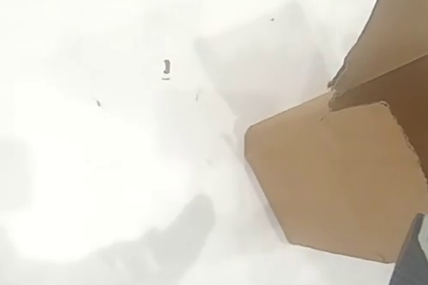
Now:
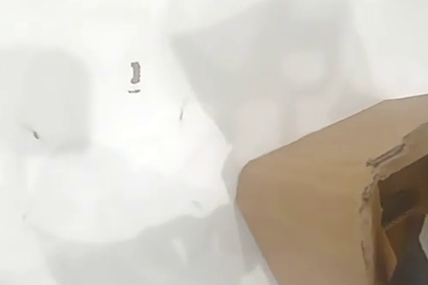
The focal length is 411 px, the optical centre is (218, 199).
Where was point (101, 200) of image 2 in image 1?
[143, 150]
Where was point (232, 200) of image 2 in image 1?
[240, 156]
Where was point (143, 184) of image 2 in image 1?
[173, 141]
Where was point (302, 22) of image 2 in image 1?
[281, 37]
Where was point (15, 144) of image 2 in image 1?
[85, 105]
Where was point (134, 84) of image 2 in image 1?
[166, 74]
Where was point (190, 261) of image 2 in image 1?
[206, 202]
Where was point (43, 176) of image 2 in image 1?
[103, 130]
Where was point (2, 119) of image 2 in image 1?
[76, 87]
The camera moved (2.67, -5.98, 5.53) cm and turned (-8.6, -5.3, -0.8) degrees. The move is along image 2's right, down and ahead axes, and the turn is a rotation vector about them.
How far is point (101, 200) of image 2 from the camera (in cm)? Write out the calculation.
Match in image 1: (143, 150)
Lens distortion: small
With the camera's turn undone = (143, 150) rotated by (8.6, 5.3, 0.8) degrees = (181, 86)
Parallax in y = 86 - 200 = -114 px
Pixels from centre = 86 - 199 = -113 px
Depth = (focal length · move down - pixels from centre · move ahead) / parallax = (411 · (-5.98) - (-113) · 5.53) / (-114) = (-2457.78 - (-624.89)) / (-114) = -1832.89 / (-114) = 16.1 cm
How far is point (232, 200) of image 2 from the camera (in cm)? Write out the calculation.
Match in image 1: (240, 156)
Lens distortion: small
With the camera's turn undone = (240, 156) rotated by (8.6, 5.3, 0.8) degrees = (281, 92)
Parallax in y = 92 - 200 = -108 px
Pixels from centre = 92 - 199 = -107 px
Depth = (focal length · move down - pixels from centre · move ahead) / parallax = (411 · (-5.98) - (-107) · 5.53) / (-108) = (-2457.78 - (-591.71)) / (-108) = -1866.07 / (-108) = 17.3 cm
